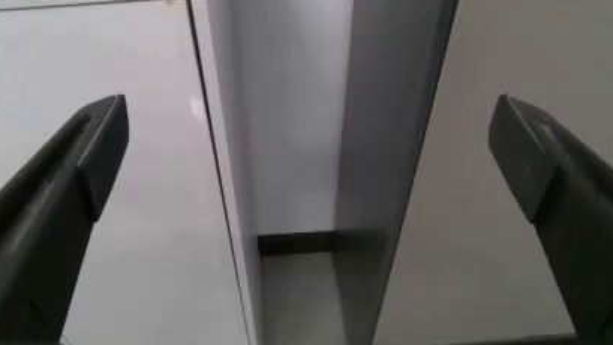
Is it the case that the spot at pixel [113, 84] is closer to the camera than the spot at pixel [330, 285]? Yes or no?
Yes.
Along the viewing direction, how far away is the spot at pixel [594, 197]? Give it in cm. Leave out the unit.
9
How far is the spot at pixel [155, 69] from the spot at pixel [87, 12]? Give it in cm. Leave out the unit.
7
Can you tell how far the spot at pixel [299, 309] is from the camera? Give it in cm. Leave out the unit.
99
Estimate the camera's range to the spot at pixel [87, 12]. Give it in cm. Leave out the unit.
35
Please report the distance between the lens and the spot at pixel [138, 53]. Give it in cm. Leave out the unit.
38
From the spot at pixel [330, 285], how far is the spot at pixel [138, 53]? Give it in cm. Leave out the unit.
75
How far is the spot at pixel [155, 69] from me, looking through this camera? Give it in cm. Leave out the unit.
40
